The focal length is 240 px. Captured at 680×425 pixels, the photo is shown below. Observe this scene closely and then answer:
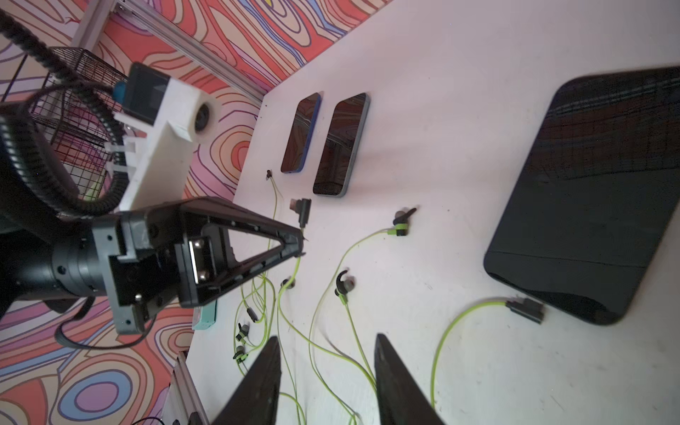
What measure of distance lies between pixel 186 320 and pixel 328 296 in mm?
538

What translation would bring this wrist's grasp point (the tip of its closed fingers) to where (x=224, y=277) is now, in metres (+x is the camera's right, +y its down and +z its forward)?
(-0.077, -0.006, 0.079)

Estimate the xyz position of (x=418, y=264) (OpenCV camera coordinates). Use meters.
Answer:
(0.087, 0.047, 0.231)

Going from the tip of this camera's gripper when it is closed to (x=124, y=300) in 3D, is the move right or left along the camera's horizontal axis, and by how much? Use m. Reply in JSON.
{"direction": "left", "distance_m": 0.118}

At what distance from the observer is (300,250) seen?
0.18 meters

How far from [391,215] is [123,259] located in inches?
9.11

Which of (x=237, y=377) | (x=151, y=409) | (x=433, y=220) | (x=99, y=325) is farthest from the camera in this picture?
(x=151, y=409)

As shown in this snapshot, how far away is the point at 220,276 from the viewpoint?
0.17m

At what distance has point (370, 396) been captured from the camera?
0.23 m

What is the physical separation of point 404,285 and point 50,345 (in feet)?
2.35

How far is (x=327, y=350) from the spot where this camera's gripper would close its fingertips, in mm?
211

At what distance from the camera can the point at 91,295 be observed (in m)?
0.17

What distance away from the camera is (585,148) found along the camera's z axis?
0.16 m

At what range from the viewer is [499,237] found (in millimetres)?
186

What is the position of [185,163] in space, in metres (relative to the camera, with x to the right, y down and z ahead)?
(-0.107, -0.034, 0.178)

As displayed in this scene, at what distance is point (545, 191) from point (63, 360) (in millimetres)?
840

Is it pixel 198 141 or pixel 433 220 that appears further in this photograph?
pixel 433 220

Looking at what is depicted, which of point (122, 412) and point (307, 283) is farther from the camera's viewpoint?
point (122, 412)

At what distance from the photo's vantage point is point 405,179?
270mm

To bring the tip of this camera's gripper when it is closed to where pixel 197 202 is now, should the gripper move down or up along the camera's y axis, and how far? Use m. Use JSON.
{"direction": "up", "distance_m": 0.057}

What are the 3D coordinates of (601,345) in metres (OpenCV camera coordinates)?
(0.159, 0.072, 0.138)

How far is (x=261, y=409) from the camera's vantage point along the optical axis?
0.07 metres

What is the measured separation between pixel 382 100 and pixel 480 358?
0.976ft

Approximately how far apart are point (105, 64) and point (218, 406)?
576 mm

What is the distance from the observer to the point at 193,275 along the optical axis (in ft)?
0.52

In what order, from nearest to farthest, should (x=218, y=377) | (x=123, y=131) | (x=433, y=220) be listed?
(x=123, y=131) < (x=433, y=220) < (x=218, y=377)
